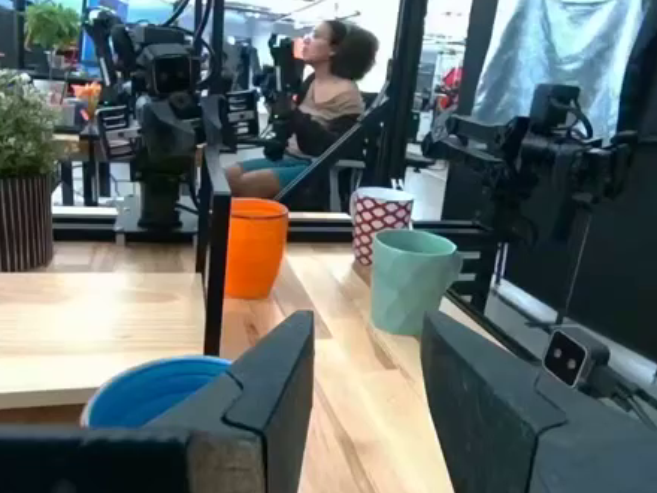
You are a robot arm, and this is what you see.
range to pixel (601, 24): 1.70 m
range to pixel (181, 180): 0.71 m
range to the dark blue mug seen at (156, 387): 0.25 m
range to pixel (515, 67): 2.09 m
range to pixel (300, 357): 0.08 m
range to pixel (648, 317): 1.73 m
